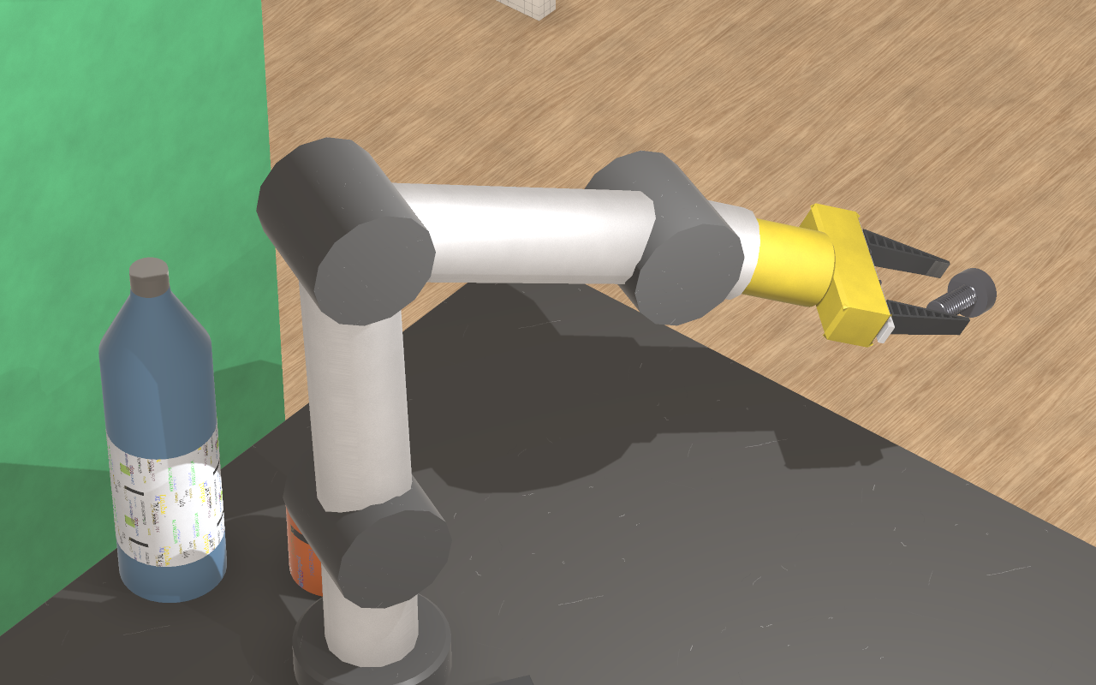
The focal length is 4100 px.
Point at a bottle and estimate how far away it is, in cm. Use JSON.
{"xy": [163, 443], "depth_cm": 320.3}
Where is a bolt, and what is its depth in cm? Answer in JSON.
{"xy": [967, 294], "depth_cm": 331.1}
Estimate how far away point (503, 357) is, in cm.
354.8
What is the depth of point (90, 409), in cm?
379.8
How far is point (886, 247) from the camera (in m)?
3.305
